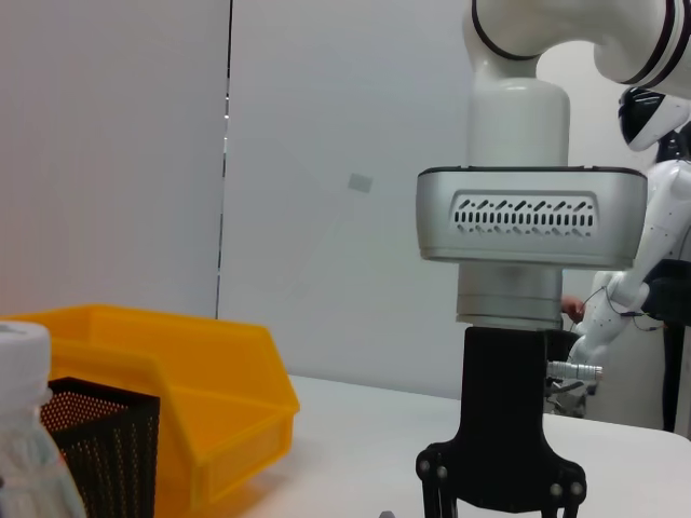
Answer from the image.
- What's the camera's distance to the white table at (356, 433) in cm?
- 65.6 centimetres
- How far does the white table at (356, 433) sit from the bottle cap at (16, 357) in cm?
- 52.3 centimetres
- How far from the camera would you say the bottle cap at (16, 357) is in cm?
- 16.4 centimetres
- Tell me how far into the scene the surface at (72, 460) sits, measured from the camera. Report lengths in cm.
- 30.4 centimetres
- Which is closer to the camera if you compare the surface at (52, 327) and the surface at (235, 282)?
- the surface at (52, 327)
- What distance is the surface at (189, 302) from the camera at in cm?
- 84.8 centimetres
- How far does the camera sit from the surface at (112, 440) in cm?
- 32.6 centimetres
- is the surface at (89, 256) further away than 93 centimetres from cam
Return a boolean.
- false
